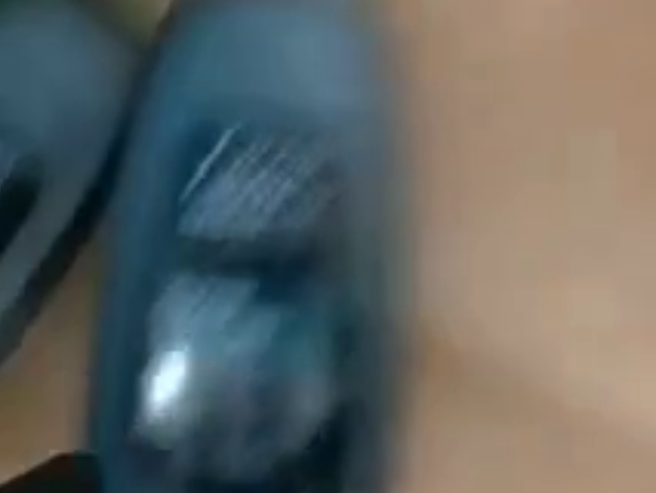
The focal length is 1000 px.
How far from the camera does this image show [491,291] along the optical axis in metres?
0.153

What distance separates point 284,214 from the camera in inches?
5.10

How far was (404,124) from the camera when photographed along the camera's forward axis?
14.9 cm

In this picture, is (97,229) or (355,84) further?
(97,229)

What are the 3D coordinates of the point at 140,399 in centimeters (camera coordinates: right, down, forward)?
(-2.4, 2.0, 13.0)

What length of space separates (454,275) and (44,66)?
0.066 m

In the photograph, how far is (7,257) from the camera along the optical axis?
0.469ft

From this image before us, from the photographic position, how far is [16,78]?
0.141m

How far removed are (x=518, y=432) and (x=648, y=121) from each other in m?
0.052

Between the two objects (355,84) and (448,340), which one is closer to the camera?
(355,84)

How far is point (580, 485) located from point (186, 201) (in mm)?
77

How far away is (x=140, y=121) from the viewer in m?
0.138

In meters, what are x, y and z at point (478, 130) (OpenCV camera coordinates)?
(0.022, -0.016, 0.146)

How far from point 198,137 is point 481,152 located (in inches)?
1.65

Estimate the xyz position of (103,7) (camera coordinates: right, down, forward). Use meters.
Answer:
(-0.034, -0.036, 0.157)

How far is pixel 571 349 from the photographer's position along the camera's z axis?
15.2cm

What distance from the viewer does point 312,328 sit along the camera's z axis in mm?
129

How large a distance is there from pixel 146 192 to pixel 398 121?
39 millimetres

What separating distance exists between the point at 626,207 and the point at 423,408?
0.149ft

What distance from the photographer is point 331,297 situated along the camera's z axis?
0.427 feet
